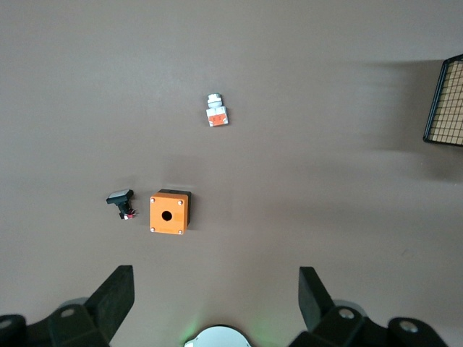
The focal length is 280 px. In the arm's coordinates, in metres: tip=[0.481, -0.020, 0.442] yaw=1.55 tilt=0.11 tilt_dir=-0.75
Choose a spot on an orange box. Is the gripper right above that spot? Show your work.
Orange box: at (169, 205)
Spot straight below the gripper: (244, 169)
Offset right in the image ≈ -0.150 m
Offset up in the image ≈ -0.063 m
Image right, in the arm's axes = (cos(yaw), sin(yaw)) = (cos(1.55), sin(1.55)) = (0.021, 1.000)
Image up, in the arm's axes = (-sin(yaw), cos(yaw)) = (-1.000, 0.021)
Move = offset right × image right + offset up × image up = -0.150 × (0.021, 1.000) + (-0.063) × (-1.000, 0.021) = (0.060, -0.151) m
New position = tip + move = (0.481, -0.020) + (0.060, -0.151) = (0.541, -0.171) m
Distance to move = √(0.060² + (-0.151)²) = 0.162 m
Lined up (within 0.02 m)? 0.162 ≥ 0.02, so no
